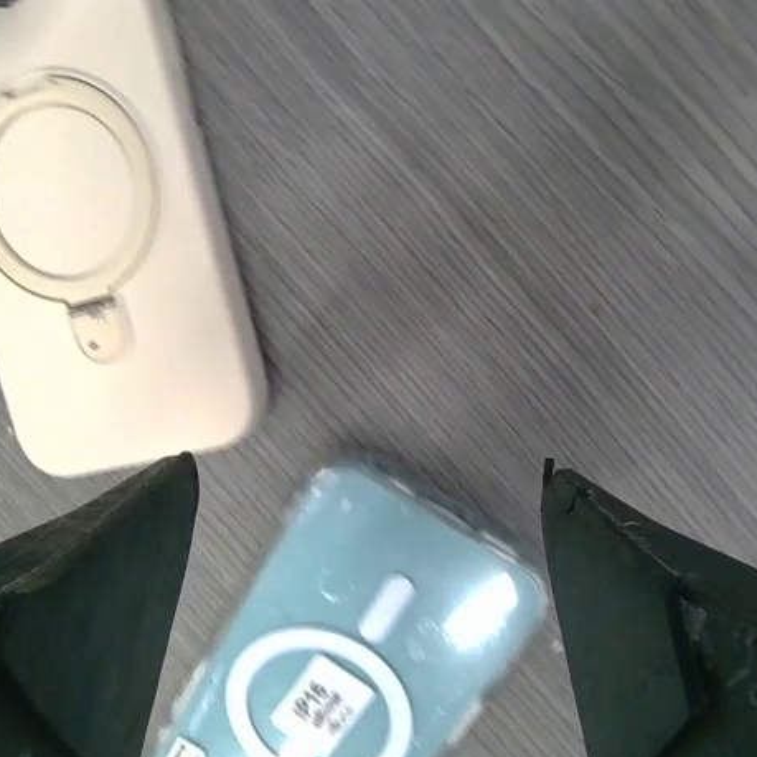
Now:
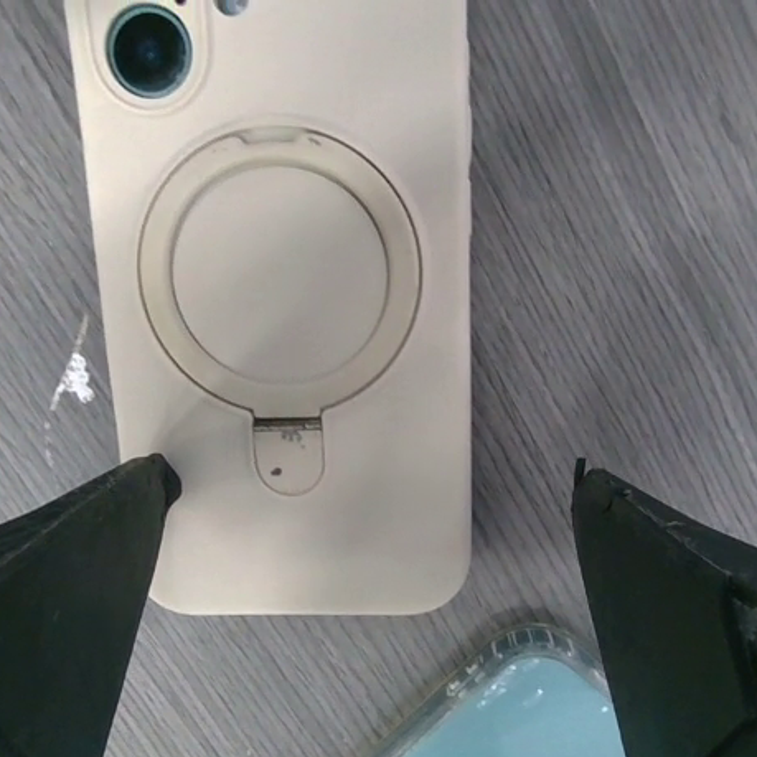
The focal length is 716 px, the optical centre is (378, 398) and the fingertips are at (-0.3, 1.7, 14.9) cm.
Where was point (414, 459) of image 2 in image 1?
[188, 313]
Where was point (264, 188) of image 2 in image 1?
[33, 129]
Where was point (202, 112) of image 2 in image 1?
out of view
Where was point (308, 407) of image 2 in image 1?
[102, 289]
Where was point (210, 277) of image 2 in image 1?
[15, 206]
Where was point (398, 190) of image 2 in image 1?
[120, 102]
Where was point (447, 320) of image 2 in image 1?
[182, 193]
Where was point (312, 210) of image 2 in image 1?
[67, 135]
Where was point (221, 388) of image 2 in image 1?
[42, 288]
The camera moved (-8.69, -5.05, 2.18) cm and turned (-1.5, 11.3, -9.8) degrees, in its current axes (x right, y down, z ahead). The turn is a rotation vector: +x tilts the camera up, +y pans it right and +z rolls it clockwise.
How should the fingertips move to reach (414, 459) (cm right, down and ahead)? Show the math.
Same point in image 1: (188, 313)
Lens distortion: small
Without the rotation = (188, 313) rotated by (1.5, -11.3, 9.8) degrees = (47, 241)
Disparity in x = 47 - 414 = -367 px
Pixels from centre = 47 - 378 = -331 px
Depth = (focal length * move right - pixels from centre * move ahead) / disparity = (716 * (-8.69) - (-331) * 2.18) / (-367) = (-6222.04 - (-721.58)) / (-367) = -5500.46 / (-367) = 15.0 cm
Right of the camera = (x - centre x) * depth / focal length = (414 - 378) * 15.0 / 716 = 0.8 cm
Down from the camera = (y - centre y) * depth / focal length = (459 - 398) * 15.0 / 716 = 1.3 cm
Offset = (right, down, depth) - fingertips = (0.8, 1.3, 15.0) - (-0.3, 1.7, 14.9) = (1.1, -0.4, 0.1) cm
Between the fingers? yes
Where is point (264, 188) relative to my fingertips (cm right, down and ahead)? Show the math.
Same point in image 1: (33, 129)
Lens distortion: small
Without the rotation = (33, 129) rotated by (1.5, -11.3, 9.8) degrees = (-104, -2)
Disparity in x = -104 - 264 = -368 px
Pixels from centre = -104 - 378 = -482 px
Depth = (focal length * move right - pixels from centre * move ahead) / disparity = (716 * (-8.69) - (-482) * 2.18) / (-368) = (-6222.04 - (-1050.76)) / (-368) = -5171.28 / (-368) = 14.1 cm
Right of the camera = (x - centre x) * depth / focal length = (264 - 378) * 14.1 / 716 = -2.2 cm
Down from the camera = (y - centre y) * depth / focal length = (188 - 398) * 14.1 / 716 = -4.1 cm
Offset = (right, down, depth) - fingertips = (-2.2, -4.1, 14.1) - (-0.3, 1.7, 14.9) = (-1.9, -5.8, -0.8) cm
Between the fingers? no
